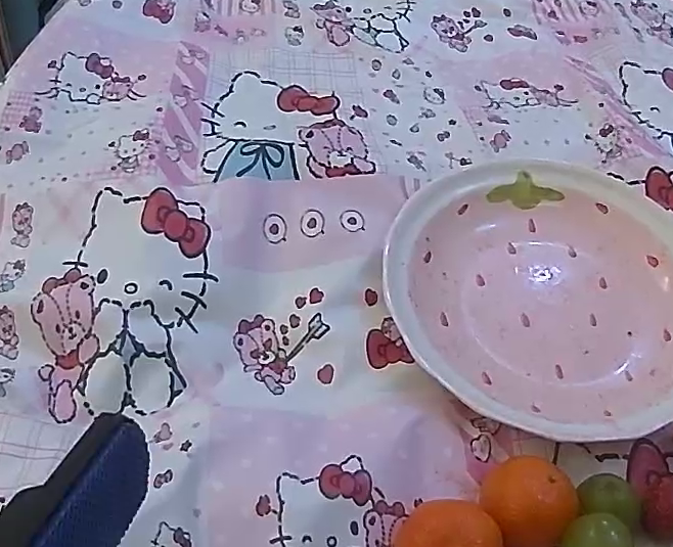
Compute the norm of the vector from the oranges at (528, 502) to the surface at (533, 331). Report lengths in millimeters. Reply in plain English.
As the crow flies, the oranges at (528, 502) to the surface at (533, 331) is 121 mm.
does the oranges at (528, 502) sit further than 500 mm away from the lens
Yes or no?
no
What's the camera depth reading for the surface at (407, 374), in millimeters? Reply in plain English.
The range from the camera to the surface at (407, 374) is 308 mm.
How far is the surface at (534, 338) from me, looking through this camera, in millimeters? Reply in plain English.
The depth at the surface at (534, 338) is 335 mm.
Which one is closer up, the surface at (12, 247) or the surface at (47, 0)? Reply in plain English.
Looking at the surface at (12, 247) and the surface at (47, 0), the camera sits closer to the surface at (12, 247).
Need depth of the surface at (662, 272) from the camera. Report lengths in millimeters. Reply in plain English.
The distance from the camera to the surface at (662, 272) is 353 mm.
